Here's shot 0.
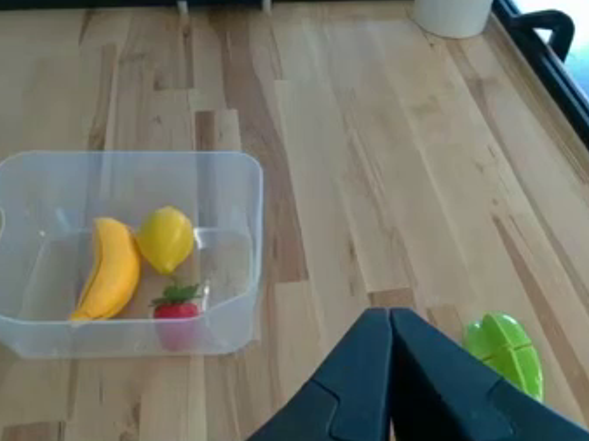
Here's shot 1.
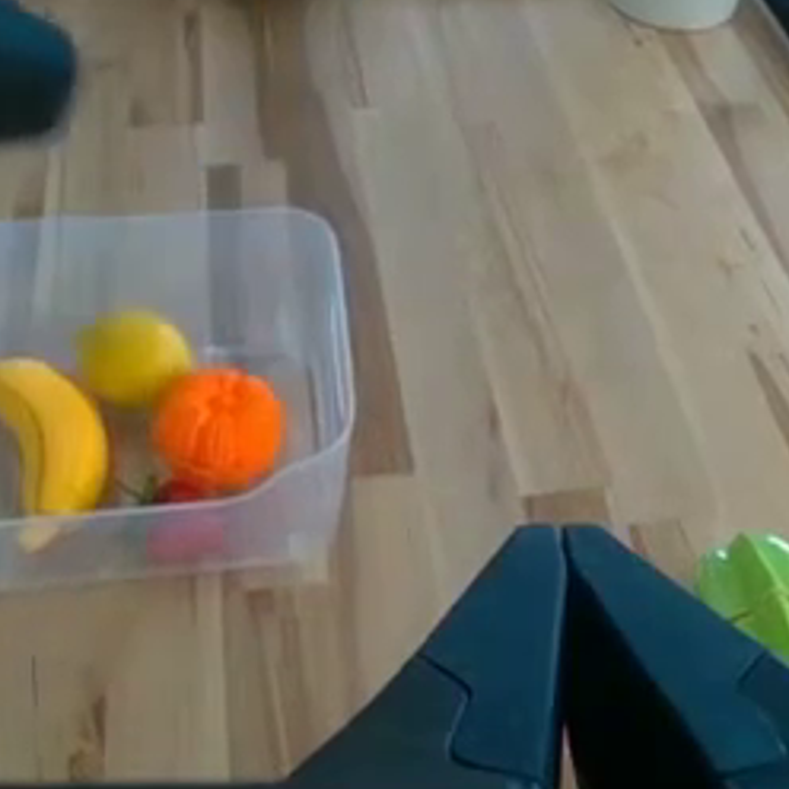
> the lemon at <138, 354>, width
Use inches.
2.0 in
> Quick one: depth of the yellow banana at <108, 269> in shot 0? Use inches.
16.6 in
